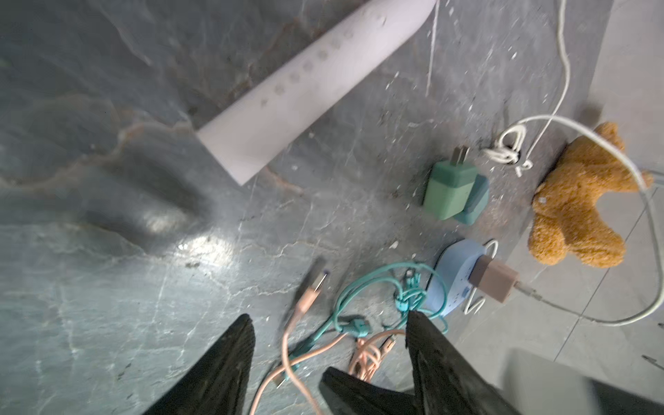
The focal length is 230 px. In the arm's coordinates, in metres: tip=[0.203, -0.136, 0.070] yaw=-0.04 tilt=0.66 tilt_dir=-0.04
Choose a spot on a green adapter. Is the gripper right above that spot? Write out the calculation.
Green adapter: pixel (453, 176)
Spot straight below the gripper: (268, 250)
Offset right in the picture ≈ 0.161 m
Offset up in the picture ≈ 0.012 m
Picture right, in the arm's axes = (cos(yaw), sin(yaw)) = (cos(-0.04), sin(-0.04)) = (0.999, -0.040)
Picture up, in the arm's axes = (-sin(yaw), cos(yaw)) = (0.040, 0.999)
Move = offset right × picture right + offset up × picture up = 0.161 × (0.999, -0.040) + 0.012 × (0.040, 0.999) = (0.161, 0.006) m
Target = tip + move = (0.203, -0.136) + (0.161, 0.006) = (0.364, -0.130) m
Length of the move = √(0.161² + 0.006²) = 0.161 m
Lined up (within 0.02 m)? 0.161 ≥ 0.02, so no
